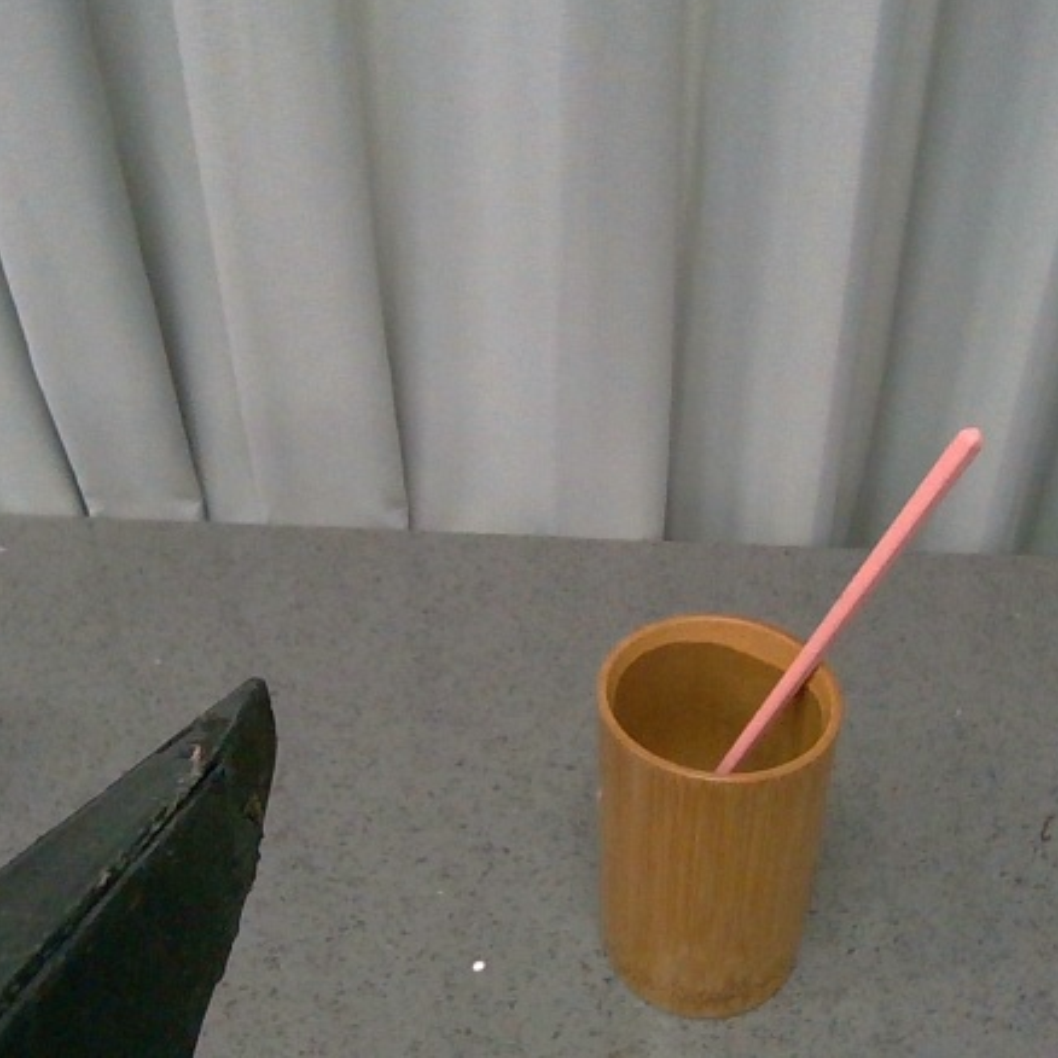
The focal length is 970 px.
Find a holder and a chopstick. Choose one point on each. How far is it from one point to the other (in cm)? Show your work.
Holder: pixel (716, 832), depth ≈ 30.6 cm
Chopstick: pixel (853, 600), depth ≈ 31.4 cm
Difference across the image ≈ 8.6 cm
Depth difference = 31.4 − 30.6 = 0.8 cm
Straight-line distance = √(difference across the image² + depth difference²) = √(8.6² + 0.8²) = 8.6 cm
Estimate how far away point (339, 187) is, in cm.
53.2
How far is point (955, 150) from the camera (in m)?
0.551
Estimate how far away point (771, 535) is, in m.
0.653
